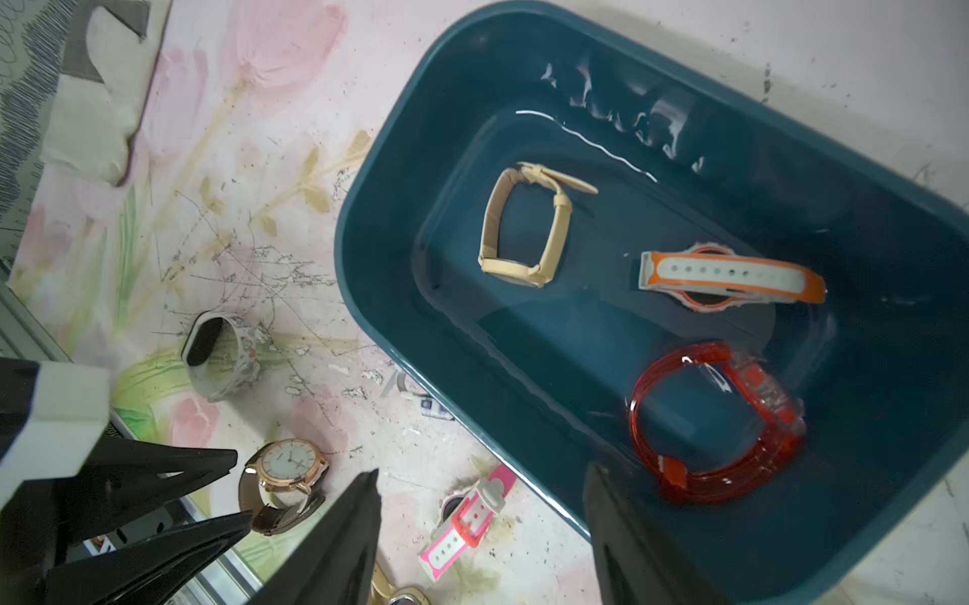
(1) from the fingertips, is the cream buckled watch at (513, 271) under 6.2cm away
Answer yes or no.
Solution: No.
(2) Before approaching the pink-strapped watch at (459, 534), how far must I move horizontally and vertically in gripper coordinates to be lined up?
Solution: Left by 1.2cm, down by 10.1cm.
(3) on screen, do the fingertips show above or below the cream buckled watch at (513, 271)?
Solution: Below.
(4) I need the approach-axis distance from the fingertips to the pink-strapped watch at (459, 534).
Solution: 4.8cm.
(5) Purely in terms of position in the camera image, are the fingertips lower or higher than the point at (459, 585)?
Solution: Higher.
